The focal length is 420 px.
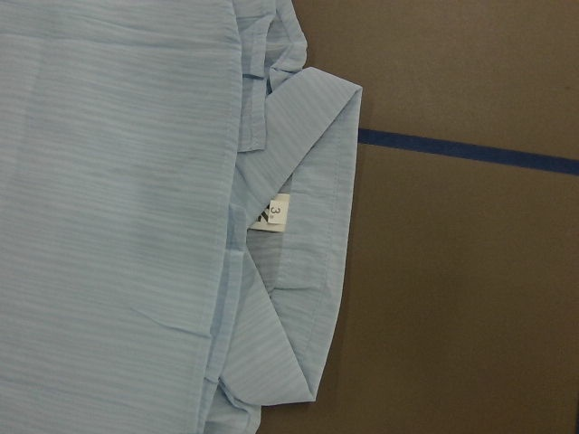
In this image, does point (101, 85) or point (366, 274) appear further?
point (101, 85)

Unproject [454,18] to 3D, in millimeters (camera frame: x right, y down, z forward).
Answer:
(109, -132, 279)

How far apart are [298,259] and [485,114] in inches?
6.05

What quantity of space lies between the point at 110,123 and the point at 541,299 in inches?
11.82

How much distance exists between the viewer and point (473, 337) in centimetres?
25.7

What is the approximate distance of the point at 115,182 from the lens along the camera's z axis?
0.28m

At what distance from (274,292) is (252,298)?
0.01 metres

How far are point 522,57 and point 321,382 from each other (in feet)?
0.81

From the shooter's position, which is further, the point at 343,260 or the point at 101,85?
the point at 101,85

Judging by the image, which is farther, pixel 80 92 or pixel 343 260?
pixel 80 92

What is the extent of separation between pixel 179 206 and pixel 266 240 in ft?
0.20

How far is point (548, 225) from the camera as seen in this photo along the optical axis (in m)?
0.26

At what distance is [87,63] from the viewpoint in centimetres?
28.8

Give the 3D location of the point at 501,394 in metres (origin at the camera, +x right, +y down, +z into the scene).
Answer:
(0.128, 0.109, 0.253)

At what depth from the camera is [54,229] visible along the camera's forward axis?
0.28 metres

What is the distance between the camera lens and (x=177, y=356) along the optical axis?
263 millimetres

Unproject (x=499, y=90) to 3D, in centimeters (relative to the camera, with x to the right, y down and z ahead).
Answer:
(13.7, -8.2, 27.3)

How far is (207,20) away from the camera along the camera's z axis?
288mm

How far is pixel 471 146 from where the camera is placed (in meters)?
0.27

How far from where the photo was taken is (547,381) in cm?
25.2

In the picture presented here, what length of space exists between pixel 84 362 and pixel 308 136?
20.5 centimetres
